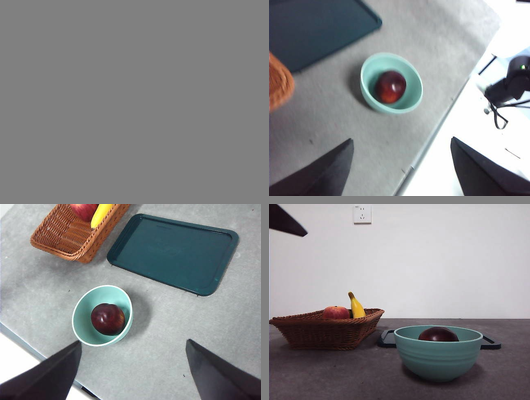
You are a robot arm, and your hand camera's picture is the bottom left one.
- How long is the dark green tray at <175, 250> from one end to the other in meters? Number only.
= 0.271
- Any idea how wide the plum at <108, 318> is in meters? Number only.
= 0.064
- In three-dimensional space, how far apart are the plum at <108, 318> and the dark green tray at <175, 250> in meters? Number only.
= 0.220
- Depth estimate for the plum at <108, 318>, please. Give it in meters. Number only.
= 0.326
